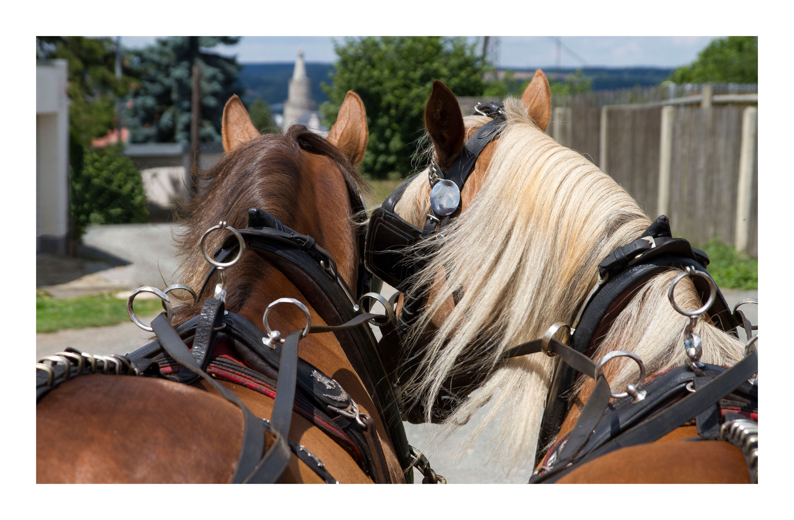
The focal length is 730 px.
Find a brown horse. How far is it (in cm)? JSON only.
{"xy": [541, 288], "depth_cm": 150.3}
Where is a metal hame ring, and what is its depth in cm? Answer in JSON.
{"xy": [620, 355], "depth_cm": 136.1}
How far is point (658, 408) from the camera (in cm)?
134.9
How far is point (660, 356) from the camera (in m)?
1.414
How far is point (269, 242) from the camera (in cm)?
151.6
